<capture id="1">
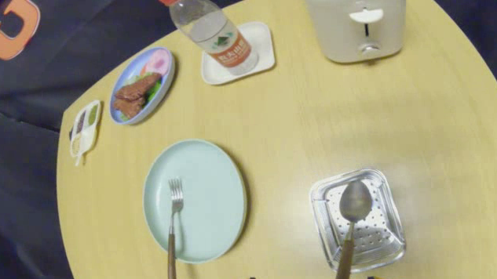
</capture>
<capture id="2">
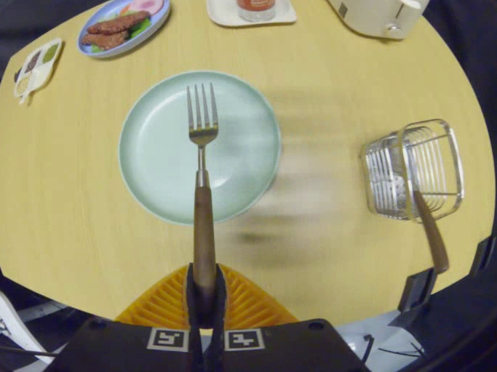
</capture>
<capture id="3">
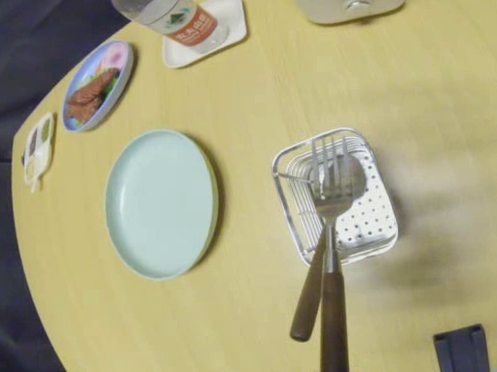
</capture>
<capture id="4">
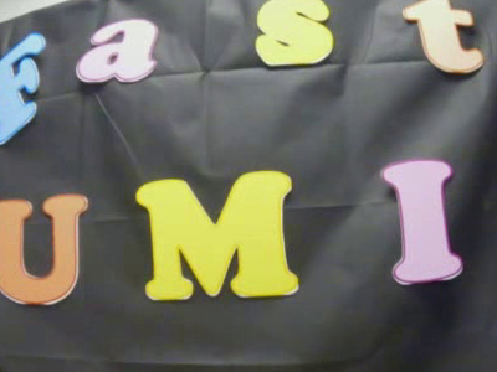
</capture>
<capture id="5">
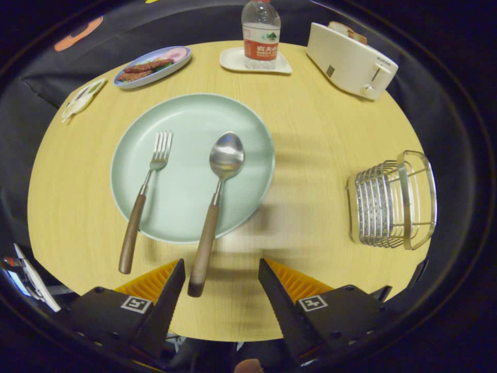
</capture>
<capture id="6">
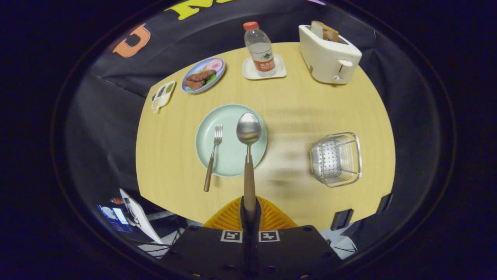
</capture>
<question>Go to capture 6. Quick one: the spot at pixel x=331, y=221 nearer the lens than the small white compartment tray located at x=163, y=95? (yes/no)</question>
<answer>yes</answer>
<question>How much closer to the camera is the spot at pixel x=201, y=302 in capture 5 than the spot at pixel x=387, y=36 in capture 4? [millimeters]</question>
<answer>802mm</answer>
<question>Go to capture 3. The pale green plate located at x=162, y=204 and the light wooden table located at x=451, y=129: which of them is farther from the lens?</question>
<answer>the pale green plate</answer>
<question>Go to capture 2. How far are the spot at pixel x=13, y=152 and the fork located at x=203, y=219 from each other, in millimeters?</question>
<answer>540mm</answer>
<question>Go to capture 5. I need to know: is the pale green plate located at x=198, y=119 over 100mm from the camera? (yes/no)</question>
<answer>yes</answer>
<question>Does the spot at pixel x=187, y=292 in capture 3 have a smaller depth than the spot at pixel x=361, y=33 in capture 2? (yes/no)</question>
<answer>no</answer>
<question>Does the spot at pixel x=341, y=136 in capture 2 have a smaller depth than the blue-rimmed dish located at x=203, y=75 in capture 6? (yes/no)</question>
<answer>yes</answer>
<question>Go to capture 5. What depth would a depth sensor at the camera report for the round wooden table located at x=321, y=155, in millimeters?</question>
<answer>205mm</answer>
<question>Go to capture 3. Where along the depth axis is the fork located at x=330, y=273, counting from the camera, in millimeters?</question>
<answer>139mm</answer>
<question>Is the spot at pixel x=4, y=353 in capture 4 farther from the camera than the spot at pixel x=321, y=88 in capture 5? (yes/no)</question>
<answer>yes</answer>
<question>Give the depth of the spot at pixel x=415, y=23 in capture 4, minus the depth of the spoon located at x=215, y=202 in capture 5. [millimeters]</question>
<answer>800mm</answer>
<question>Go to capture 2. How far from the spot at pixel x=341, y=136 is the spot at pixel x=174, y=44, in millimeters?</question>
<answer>304mm</answer>
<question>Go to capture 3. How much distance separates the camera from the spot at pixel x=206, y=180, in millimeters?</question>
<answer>377mm</answer>
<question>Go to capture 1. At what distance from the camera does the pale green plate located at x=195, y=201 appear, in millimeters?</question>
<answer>389mm</answer>
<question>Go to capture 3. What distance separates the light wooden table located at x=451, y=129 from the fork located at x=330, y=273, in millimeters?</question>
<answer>233mm</answer>
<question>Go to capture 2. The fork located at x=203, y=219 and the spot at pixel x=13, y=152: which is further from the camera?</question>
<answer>the spot at pixel x=13, y=152</answer>
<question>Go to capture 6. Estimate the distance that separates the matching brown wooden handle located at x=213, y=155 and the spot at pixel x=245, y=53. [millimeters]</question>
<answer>490mm</answer>
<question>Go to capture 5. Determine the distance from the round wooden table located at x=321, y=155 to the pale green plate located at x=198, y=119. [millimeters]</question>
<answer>177mm</answer>
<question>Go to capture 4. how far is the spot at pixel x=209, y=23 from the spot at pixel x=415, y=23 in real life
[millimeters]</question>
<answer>559mm</answer>
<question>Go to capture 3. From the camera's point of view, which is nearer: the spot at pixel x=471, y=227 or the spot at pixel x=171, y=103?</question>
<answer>the spot at pixel x=471, y=227</answer>
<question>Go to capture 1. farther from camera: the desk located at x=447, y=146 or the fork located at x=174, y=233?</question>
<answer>the fork</answer>
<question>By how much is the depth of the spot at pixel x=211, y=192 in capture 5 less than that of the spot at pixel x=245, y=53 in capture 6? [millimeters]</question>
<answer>223mm</answer>
